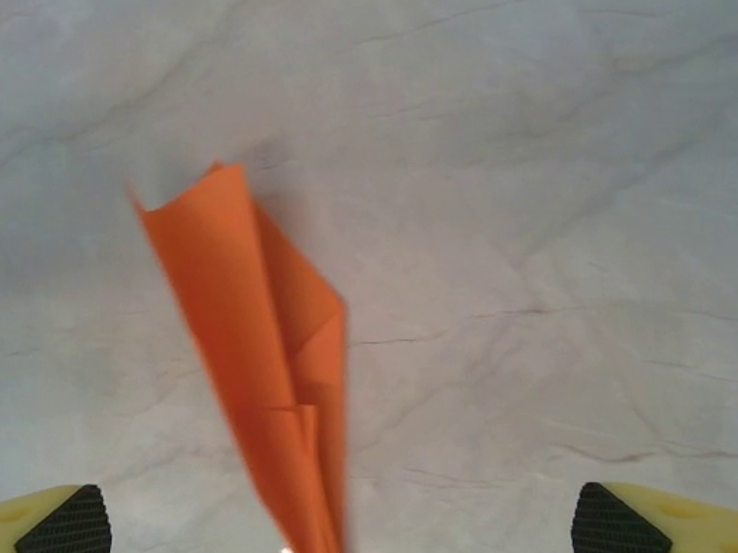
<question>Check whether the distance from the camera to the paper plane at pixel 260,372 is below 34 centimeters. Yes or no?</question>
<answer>yes</answer>
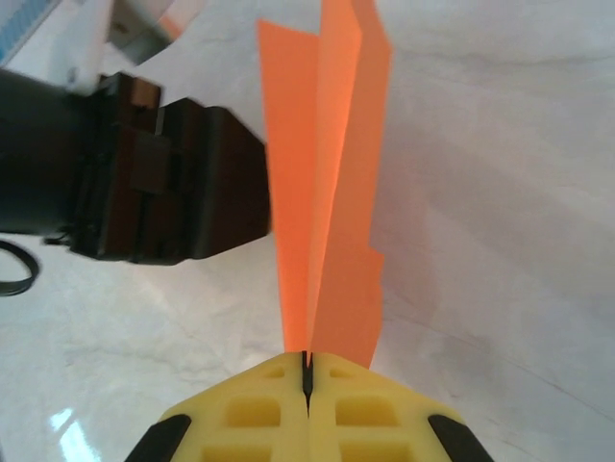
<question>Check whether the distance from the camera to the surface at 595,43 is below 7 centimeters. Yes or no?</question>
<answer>no</answer>
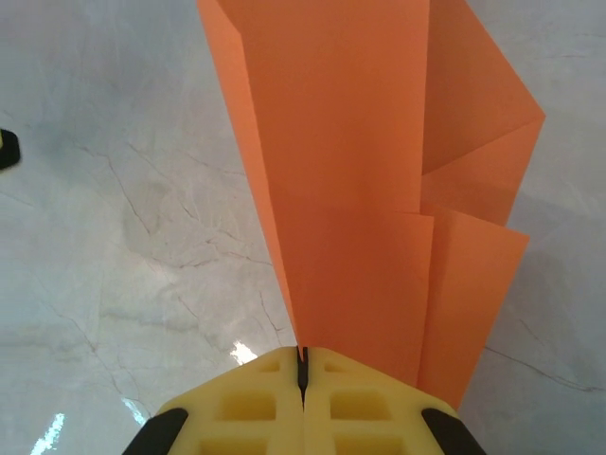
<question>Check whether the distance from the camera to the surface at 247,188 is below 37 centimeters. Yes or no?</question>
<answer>yes</answer>
